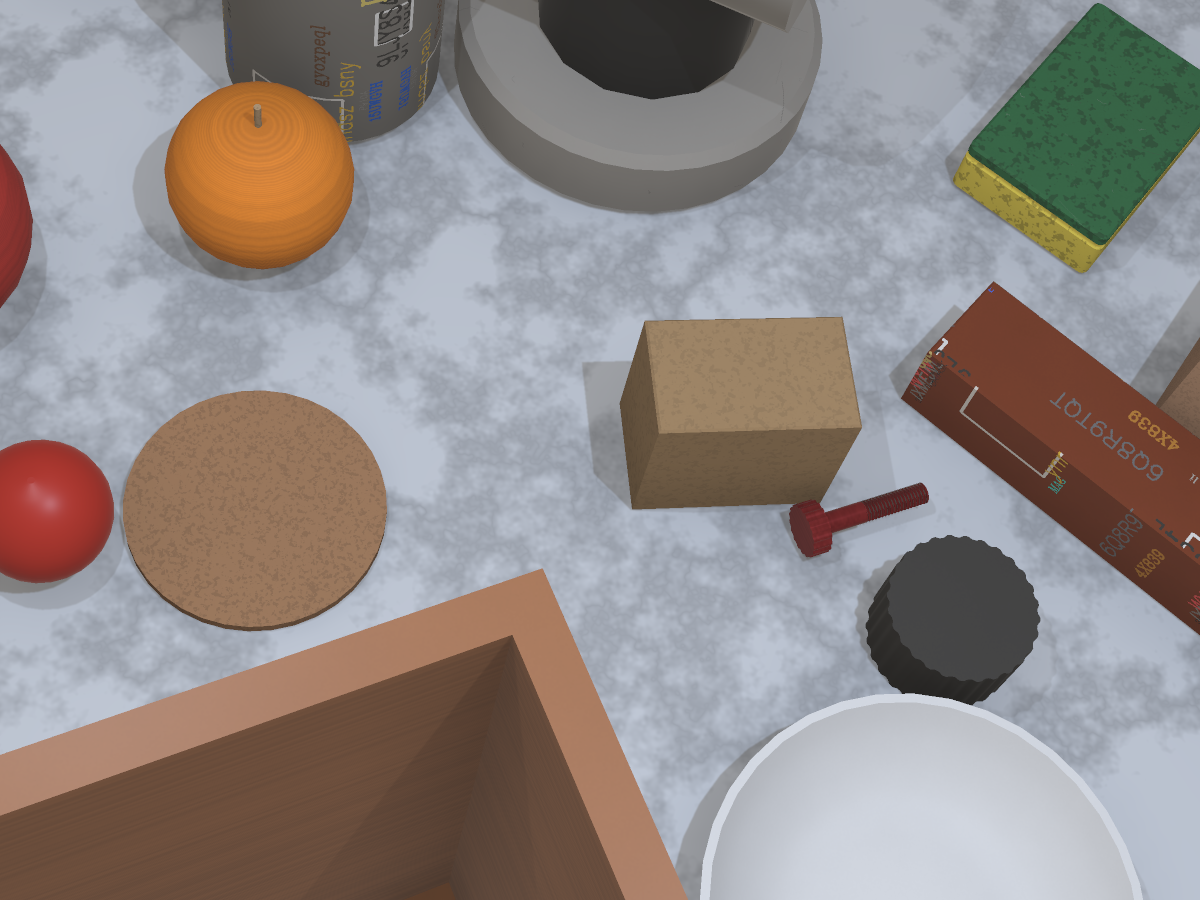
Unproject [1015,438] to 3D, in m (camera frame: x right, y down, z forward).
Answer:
(0.146, -0.004, 0.679)

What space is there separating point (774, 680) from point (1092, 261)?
215 millimetres

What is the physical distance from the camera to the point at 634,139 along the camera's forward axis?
0.705m

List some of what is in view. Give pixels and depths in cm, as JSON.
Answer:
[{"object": "cap", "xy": [952, 620], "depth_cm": 64.3}, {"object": "box", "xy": [738, 411], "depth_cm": 63.1}]

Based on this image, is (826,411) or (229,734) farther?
(826,411)

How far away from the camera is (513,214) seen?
0.725 m

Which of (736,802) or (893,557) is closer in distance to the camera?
(736,802)

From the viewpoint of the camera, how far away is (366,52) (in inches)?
26.68

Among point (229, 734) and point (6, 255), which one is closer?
point (229, 734)

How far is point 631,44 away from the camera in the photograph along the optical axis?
0.689m

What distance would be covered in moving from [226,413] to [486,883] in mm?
208

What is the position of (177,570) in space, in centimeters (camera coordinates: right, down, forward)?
(-14.0, 4.0, 64.0)

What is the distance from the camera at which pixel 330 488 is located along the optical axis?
2.169 ft

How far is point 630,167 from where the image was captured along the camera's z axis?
2.310 feet

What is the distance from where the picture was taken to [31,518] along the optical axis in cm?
60.0

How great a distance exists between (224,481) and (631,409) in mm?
142

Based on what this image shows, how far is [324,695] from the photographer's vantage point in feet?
1.324

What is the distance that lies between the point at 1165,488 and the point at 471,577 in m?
0.241
